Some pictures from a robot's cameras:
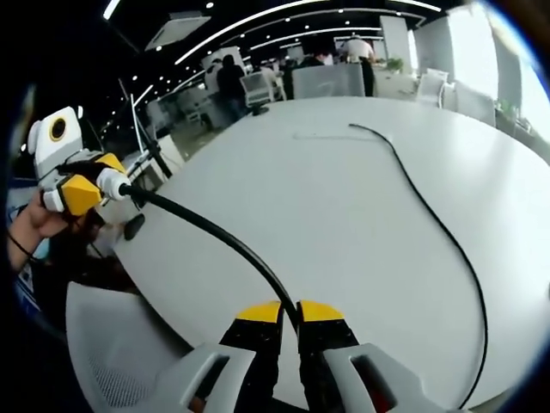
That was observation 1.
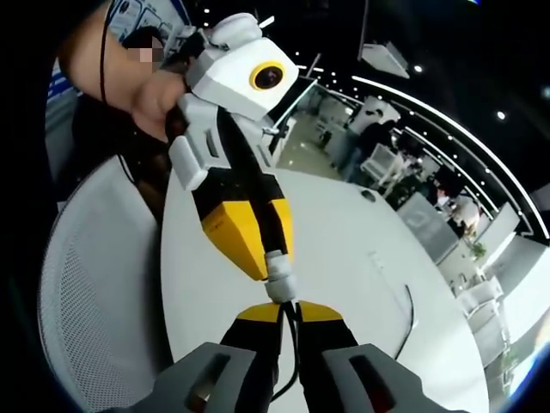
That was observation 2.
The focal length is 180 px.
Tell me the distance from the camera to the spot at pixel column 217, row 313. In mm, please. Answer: Along the camera's viewing axis, the spot at pixel column 217, row 313 is 251 mm out.
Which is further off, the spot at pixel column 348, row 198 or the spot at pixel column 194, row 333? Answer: Of the spot at pixel column 348, row 198 and the spot at pixel column 194, row 333, the one sitting further away is the spot at pixel column 348, row 198.
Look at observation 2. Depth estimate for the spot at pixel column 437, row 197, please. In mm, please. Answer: The image puts the spot at pixel column 437, row 197 at a depth of 2017 mm.
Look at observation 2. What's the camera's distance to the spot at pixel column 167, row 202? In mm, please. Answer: Relative to the camera, the spot at pixel column 167, row 202 sits at a depth of 366 mm.
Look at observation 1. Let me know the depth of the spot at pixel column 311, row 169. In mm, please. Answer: Relative to the camera, the spot at pixel column 311, row 169 sits at a depth of 393 mm.
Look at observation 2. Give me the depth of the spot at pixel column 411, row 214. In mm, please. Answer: The range from the camera to the spot at pixel column 411, row 214 is 937 mm.
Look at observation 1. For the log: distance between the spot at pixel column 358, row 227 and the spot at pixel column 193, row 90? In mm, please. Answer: The distance from the spot at pixel column 358, row 227 to the spot at pixel column 193, row 90 is 4774 mm.
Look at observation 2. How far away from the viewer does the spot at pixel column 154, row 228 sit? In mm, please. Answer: The spot at pixel column 154, row 228 lies at roughly 318 mm from the camera.
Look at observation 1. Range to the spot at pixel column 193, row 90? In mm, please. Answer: The distance between the camera and the spot at pixel column 193, row 90 comes out to 3210 mm.
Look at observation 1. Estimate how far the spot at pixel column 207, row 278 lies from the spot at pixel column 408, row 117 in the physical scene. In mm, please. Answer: The real-world distance between the spot at pixel column 408, row 117 and the spot at pixel column 207, row 278 is approximately 814 mm.
